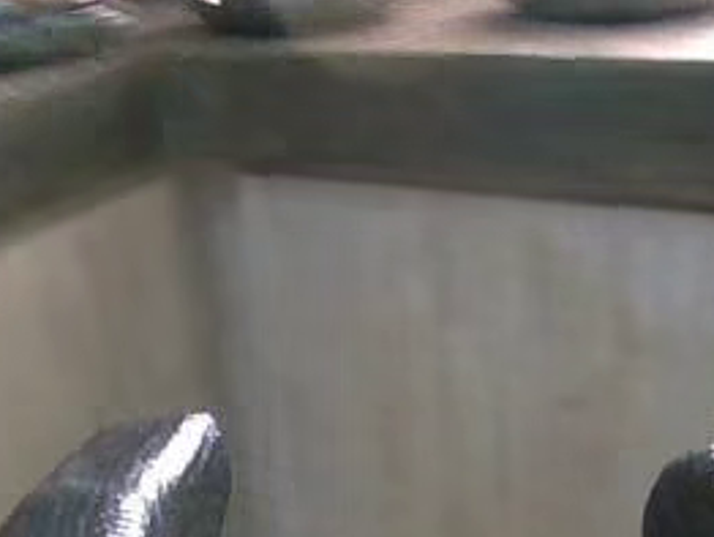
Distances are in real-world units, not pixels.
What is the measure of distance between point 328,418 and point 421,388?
0.089m

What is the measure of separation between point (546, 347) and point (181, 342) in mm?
269

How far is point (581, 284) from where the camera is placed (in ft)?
2.323

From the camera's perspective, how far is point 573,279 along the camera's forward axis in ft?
2.331

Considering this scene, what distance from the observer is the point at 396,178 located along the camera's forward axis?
740mm

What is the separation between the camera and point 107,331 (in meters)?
0.751

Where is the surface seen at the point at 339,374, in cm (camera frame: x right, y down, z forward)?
(-1.3, 8.1, 83.5)

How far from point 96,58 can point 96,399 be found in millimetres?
225

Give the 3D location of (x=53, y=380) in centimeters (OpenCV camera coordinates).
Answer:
(-19.3, 7.2, 70.6)

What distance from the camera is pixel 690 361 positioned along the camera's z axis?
2.267 feet

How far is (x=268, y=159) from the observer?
2.562ft

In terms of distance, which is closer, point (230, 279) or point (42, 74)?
point (42, 74)

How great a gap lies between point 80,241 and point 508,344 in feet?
0.954

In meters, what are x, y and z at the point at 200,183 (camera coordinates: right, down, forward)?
(-0.113, -0.060, 0.816)

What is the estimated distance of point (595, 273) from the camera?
70.1 cm

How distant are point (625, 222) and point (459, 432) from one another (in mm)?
213

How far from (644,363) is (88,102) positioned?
0.392 m

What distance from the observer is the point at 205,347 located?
0.849m

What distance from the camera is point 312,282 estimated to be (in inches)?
32.03
